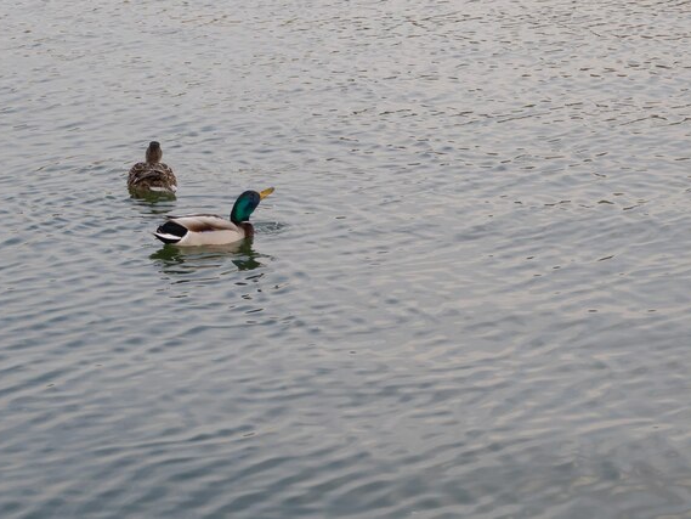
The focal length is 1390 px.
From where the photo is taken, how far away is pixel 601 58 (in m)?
34.4

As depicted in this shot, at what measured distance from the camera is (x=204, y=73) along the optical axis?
1395 inches

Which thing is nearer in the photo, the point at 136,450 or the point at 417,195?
the point at 136,450

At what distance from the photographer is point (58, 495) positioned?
14092 millimetres

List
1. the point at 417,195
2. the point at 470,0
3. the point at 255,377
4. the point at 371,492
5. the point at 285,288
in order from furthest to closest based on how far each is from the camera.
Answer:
the point at 470,0 > the point at 417,195 > the point at 285,288 > the point at 255,377 > the point at 371,492

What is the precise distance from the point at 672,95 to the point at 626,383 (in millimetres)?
15542

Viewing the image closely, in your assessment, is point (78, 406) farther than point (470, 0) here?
No

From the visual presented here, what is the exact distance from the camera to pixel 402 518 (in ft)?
44.2

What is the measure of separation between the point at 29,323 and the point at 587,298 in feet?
25.4

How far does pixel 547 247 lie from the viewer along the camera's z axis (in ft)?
71.6

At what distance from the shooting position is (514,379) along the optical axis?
1668 centimetres

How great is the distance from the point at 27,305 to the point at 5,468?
5.46 metres

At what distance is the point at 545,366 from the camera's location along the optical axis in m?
17.1

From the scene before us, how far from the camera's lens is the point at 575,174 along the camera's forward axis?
25.7 m

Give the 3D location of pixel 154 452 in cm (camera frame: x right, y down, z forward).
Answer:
(-205, 208, 1496)

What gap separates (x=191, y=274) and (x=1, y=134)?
33.8 ft

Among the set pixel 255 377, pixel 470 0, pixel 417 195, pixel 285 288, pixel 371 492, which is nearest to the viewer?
pixel 371 492

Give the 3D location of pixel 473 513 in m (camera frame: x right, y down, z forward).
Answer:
(1.24, 2.47, 13.54)

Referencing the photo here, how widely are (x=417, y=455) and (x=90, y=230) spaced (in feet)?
34.7

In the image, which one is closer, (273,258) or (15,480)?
(15,480)

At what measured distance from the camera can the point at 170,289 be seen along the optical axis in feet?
68.1

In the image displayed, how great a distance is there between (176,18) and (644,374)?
28.5 meters

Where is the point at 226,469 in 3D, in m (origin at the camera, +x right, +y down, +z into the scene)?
(-1.24, 2.19, 14.51)
